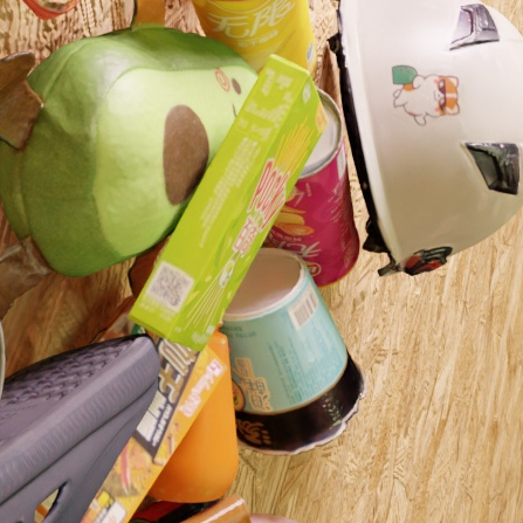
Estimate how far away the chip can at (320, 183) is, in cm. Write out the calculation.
Opposite edges: (325, 92), (269, 247)
Physical size across the view ≈ 11.6 cm
Apparent size = sqrt((325 - 269)^2 + (247 - 92)^2) = 165 px
Focal length ≈ 1070 px
Depth = focal length * physical size / apparent size = 1070 * 11.6 / 165 = 75.2 cm
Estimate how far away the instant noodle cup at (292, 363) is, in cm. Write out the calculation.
Opposite edges: (271, 248), (301, 452)
Physical size across the view ≈ 14.8 cm
Apparent size = sqrt((301 - 271)^2 + (452 - 248)^2) = 206 px
Depth = focal length * physical size / apparent size = 1070 * 14.8 / 206 = 76.9 cm
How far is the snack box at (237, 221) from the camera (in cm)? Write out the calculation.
Opposite edges: (308, 72), (161, 337)
Physical size across the view ≈ 16.5 cm
Apparent size = sqrt((308 - 161)^2 + (337 - 72)^2) = 303 px
Depth = focal length * physical size / apparent size = 1070 * 16.5 / 303 = 58.3 cm
